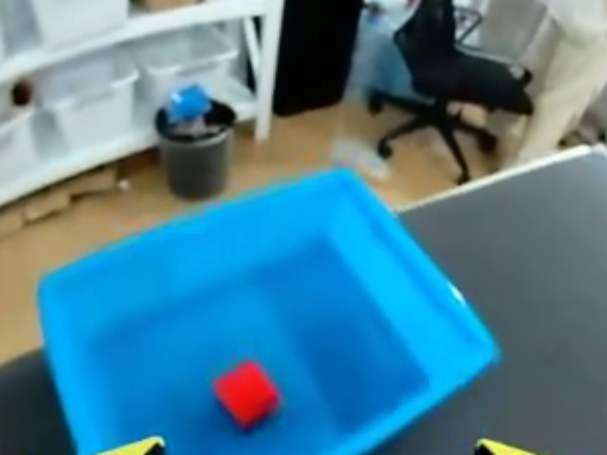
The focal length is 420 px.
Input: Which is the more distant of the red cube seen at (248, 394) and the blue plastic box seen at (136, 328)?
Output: That's the blue plastic box.
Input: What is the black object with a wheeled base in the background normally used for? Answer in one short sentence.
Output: It is an office chair, normally used for sitting on at a desk.
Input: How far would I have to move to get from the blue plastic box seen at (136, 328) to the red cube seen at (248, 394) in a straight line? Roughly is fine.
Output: 0.10 metres or so.
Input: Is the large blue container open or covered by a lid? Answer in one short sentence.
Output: The blue container is open at the top, with no lid on it.
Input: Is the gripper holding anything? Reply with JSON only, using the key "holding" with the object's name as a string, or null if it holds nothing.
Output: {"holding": null}
